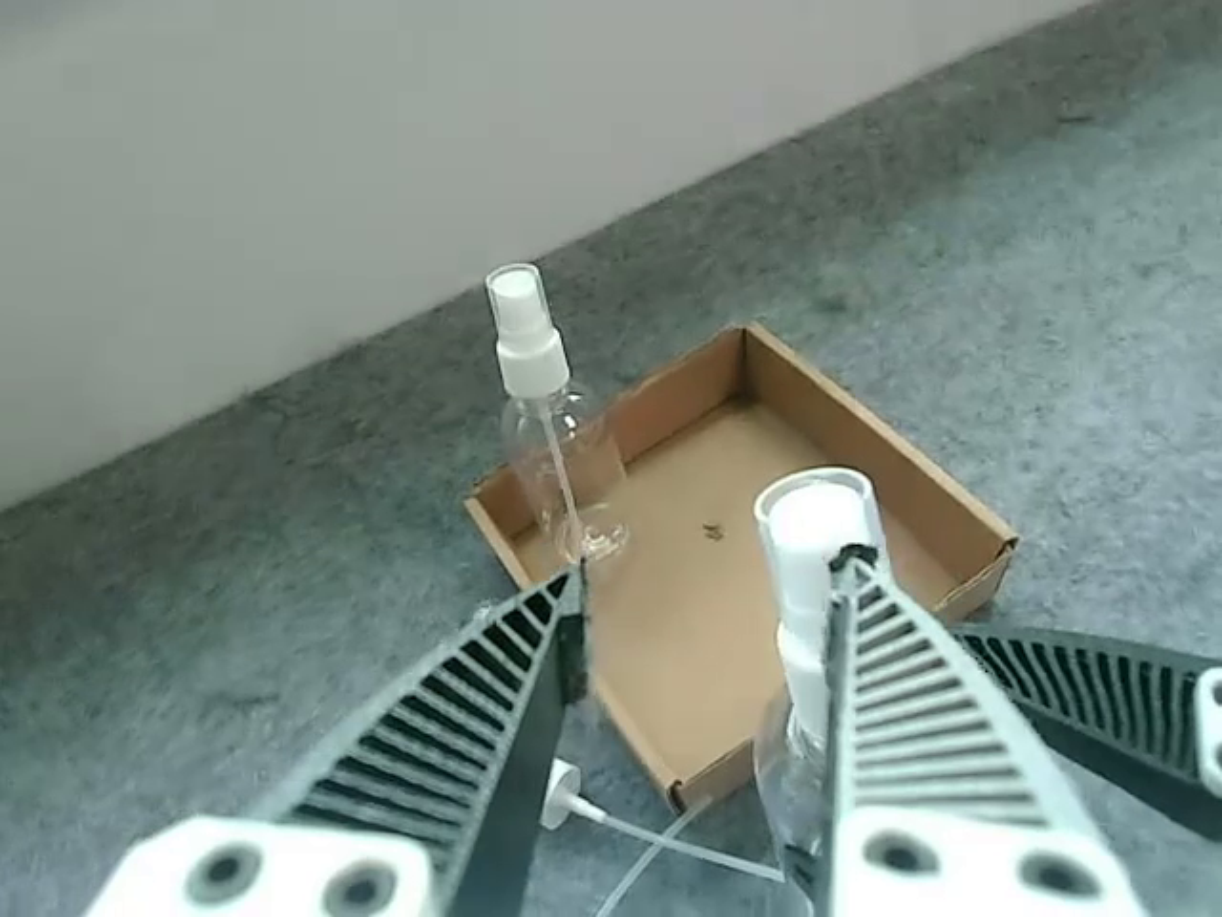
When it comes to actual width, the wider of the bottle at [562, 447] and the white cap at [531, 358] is the bottle.
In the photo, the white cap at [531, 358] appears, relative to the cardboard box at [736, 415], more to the left.
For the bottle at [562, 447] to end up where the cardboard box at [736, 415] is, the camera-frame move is 3.1 inches to the right, 0.7 inches up and 3.7 inches forward.
